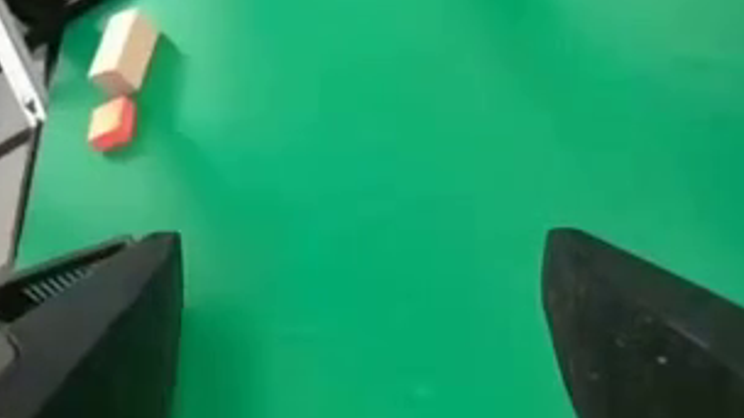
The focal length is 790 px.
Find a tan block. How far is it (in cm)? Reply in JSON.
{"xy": [118, 72], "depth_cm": 57.6}
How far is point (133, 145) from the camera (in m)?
0.563
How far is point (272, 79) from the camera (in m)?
0.511
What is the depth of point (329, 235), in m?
0.414
